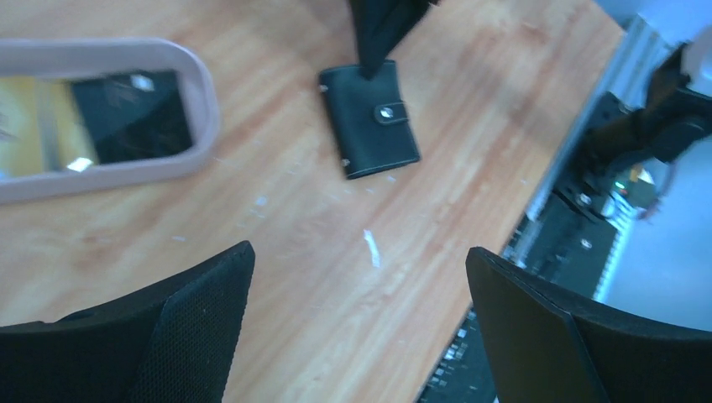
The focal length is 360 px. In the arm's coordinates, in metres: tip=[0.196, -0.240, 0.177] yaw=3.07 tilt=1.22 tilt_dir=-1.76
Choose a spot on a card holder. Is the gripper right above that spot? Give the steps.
Card holder: at (367, 111)
Where the gripper would land: (300, 288)
Offset right in the image ≈ 0.047 m
Offset up in the image ≈ 0.164 m
Image right, in the arm's axes = (cos(yaw), sin(yaw)) = (cos(3.07), sin(3.07)) = (-0.997, 0.072)
Image up, in the arm's axes = (-sin(yaw), cos(yaw)) = (-0.072, -0.997)
Move = offset right × image right + offset up × image up = 0.047 × (-0.997, 0.072) + 0.164 × (-0.072, -0.997) = (-0.059, -0.160) m
New position = tip + move = (0.196, -0.240) + (-0.059, -0.160) = (0.137, -0.400) m
Distance to move = √((-0.059)² + (-0.160)²) = 0.171 m
Lined up (within 0.02 m)? 0.171 ≥ 0.02, so no
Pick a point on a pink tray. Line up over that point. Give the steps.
Pink tray: at (77, 58)
Where the gripper would land: (300, 288)
Offset right in the image ≈ -0.184 m
Offset up in the image ≈ 0.155 m
Image right, in the arm's axes = (cos(yaw), sin(yaw)) = (cos(3.07), sin(3.07)) = (-0.997, 0.072)
Image up, in the arm's axes = (-sin(yaw), cos(yaw)) = (-0.072, -0.997)
Move = offset right × image right + offset up × image up = -0.184 × (-0.997, 0.072) + 0.155 × (-0.072, -0.997) = (0.172, -0.168) m
New position = tip + move = (0.196, -0.240) + (0.172, -0.168) = (0.368, -0.408) m
Distance to move = √(0.172² + (-0.168)²) = 0.240 m
Lined up already (within 0.02 m)? 0.240 ≥ 0.02, so no
